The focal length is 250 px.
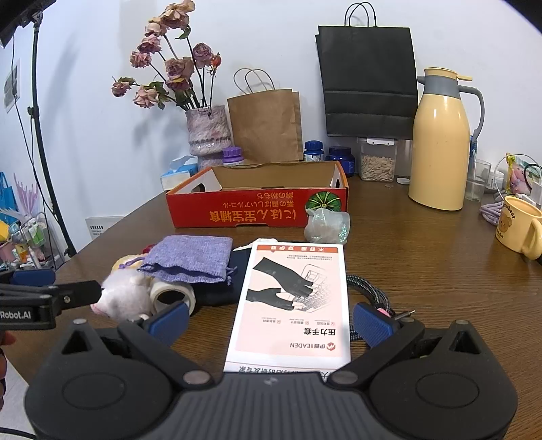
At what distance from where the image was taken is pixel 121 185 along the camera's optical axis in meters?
0.96

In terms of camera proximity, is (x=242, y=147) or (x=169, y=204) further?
(x=242, y=147)

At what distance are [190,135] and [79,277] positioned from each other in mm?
513

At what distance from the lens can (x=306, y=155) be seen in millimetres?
694

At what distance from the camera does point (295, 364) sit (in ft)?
0.56

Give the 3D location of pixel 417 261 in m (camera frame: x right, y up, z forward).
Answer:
(0.203, -0.023, 0.309)

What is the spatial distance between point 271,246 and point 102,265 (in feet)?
1.04

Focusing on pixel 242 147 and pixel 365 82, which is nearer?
pixel 365 82

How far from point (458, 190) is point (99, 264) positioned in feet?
2.38

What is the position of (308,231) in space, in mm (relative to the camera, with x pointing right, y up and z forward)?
(50, 18, 340)

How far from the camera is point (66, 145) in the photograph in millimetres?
914

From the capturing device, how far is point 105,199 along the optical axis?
1022 millimetres

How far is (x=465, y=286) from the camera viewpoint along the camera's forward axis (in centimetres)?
24.8

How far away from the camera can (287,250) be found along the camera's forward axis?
9.99 inches

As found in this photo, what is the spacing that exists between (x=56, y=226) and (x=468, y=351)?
1.94 m

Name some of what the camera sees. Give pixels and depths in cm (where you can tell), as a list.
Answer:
- tape roll (173, 293): 25.0 cm
- clear cup (478, 181)
- braided cable (369, 291)
- white glove box (291, 305): 20.7 cm
- mug (517, 225)

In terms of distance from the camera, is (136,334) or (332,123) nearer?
(136,334)

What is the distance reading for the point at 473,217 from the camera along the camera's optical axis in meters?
0.41
